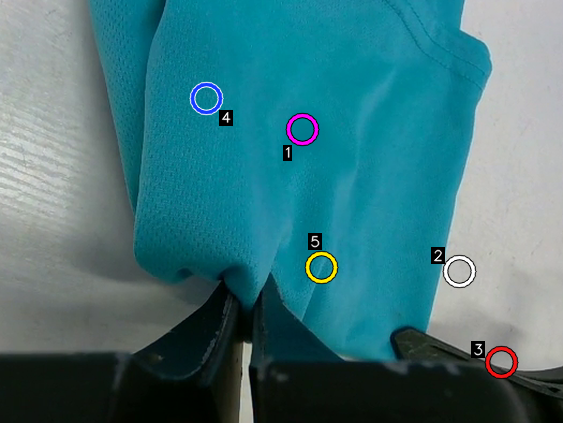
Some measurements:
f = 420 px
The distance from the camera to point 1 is 0.189 metres.
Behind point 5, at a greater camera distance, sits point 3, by 0.139 metres.
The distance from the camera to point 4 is 0.143 metres.
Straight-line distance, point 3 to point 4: 0.307 metres.
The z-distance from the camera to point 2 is 0.288 metres.
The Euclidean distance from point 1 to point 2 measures 0.167 metres.
